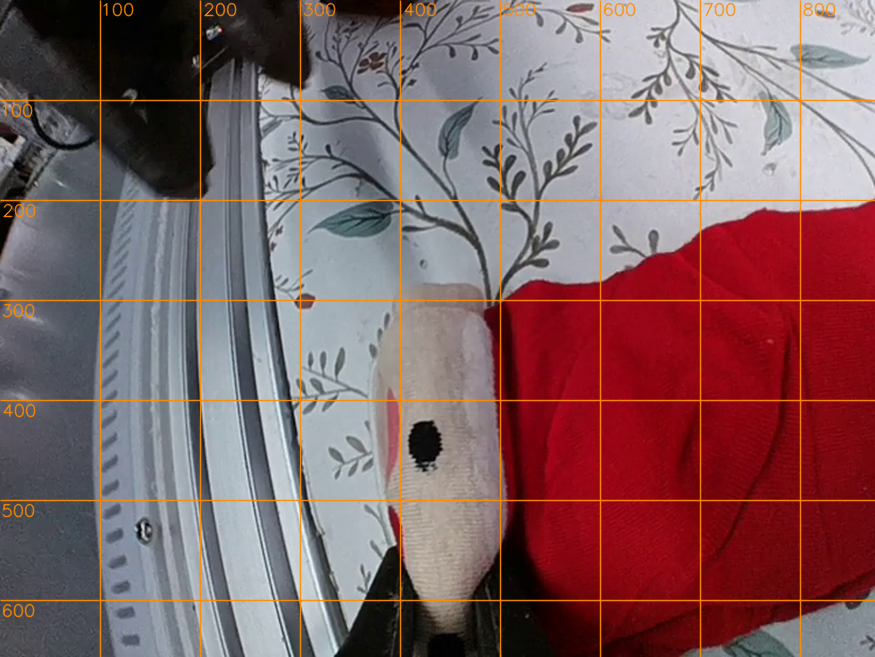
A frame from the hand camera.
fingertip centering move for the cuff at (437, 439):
left by 0.2 centimetres; up by 3.4 centimetres
